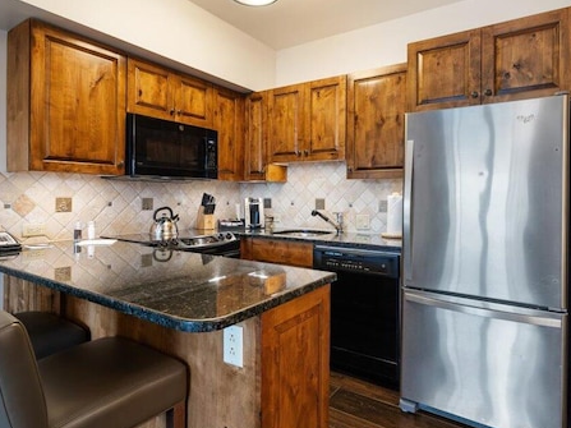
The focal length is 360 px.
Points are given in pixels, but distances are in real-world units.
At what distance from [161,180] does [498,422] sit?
106 inches

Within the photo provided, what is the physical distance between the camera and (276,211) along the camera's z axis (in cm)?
355

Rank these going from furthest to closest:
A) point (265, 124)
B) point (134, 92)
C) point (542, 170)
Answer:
1. point (265, 124)
2. point (134, 92)
3. point (542, 170)

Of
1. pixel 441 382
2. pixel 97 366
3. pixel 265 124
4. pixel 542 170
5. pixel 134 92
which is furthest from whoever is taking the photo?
pixel 265 124

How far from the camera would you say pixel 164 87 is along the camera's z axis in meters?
2.60

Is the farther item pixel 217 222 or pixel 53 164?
pixel 217 222

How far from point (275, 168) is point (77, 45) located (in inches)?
68.8

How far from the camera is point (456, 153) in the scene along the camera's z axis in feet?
6.15

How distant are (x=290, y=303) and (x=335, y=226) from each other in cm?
193

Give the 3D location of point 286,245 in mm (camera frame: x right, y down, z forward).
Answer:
(12, 232, 2693)

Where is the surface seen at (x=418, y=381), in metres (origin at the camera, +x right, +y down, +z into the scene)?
(0.74, 0.93, 2.05)

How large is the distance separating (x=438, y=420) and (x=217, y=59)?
2857 millimetres

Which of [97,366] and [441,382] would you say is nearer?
[97,366]

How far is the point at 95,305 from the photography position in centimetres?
157

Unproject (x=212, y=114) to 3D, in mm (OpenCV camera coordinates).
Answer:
(-605, -836, 3005)

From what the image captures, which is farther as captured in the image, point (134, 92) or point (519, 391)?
point (134, 92)

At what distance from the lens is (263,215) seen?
349 cm

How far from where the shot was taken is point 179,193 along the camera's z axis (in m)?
3.13

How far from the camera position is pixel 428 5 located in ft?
8.51

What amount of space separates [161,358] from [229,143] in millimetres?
2238

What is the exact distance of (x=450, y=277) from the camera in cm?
192

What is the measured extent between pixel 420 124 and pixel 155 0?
1.90 m

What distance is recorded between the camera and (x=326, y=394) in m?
1.40
